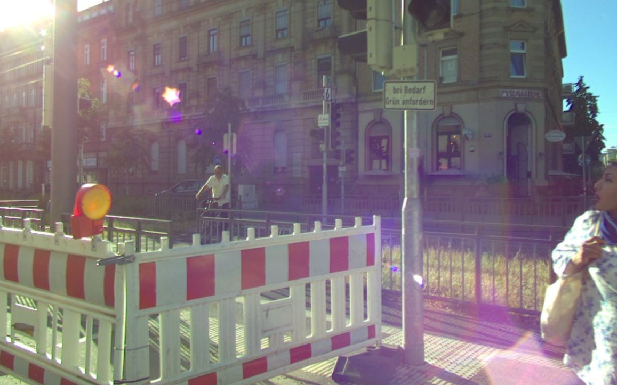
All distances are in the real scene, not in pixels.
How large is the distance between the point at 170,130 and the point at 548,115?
26.6m

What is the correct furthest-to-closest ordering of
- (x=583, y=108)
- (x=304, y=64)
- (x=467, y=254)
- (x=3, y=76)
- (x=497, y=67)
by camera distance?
(x=583, y=108)
(x=3, y=76)
(x=304, y=64)
(x=497, y=67)
(x=467, y=254)

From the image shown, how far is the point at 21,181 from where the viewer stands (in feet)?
186

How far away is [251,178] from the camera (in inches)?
1455

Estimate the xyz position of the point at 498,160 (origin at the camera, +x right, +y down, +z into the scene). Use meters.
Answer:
(9.37, -1.58, 27.59)

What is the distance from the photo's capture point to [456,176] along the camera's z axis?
95.2ft

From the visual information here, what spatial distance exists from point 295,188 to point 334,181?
261 centimetres

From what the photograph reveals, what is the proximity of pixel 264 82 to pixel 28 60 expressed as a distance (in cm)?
3529

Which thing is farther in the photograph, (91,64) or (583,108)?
(583,108)

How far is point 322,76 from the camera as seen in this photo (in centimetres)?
3614

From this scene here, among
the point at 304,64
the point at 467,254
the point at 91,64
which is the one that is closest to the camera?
the point at 467,254

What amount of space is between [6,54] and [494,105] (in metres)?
55.6

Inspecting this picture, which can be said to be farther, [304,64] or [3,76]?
[3,76]

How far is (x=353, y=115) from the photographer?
106ft

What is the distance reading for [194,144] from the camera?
3250 centimetres

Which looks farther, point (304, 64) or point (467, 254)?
point (304, 64)

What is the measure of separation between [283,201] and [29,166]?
36642 mm

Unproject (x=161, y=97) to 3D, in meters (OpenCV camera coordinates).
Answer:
(-12.22, -7.65, 42.84)

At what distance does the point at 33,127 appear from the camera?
55402 millimetres

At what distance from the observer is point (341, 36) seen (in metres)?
4.36

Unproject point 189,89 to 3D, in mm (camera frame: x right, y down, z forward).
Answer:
(-9388, -7896, 40917)

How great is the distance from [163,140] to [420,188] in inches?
877

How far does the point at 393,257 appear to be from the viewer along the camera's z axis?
405 inches
